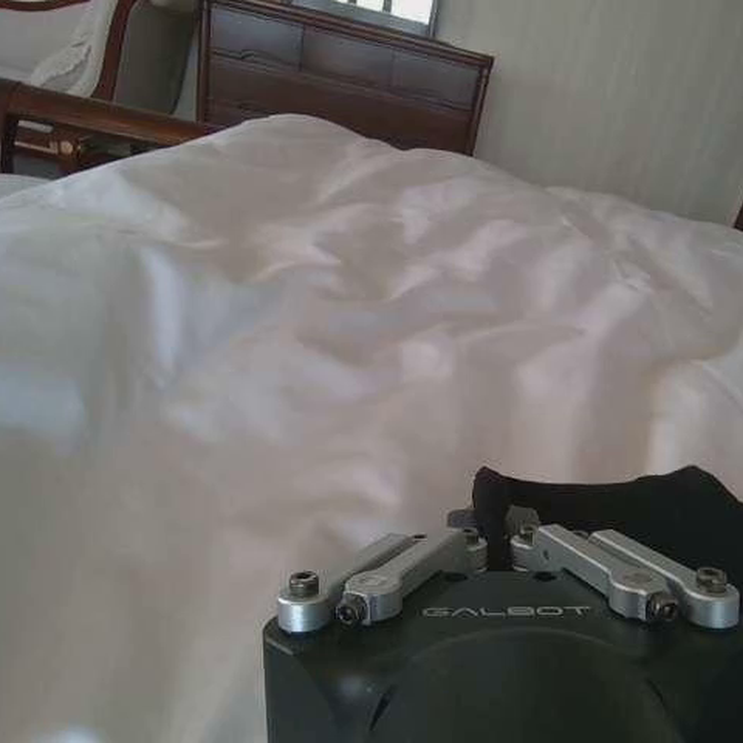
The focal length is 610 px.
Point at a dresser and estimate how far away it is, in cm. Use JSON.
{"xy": [409, 92], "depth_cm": 247.9}
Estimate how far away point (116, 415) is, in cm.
24.7
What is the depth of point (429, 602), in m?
0.137
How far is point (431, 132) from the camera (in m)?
2.558
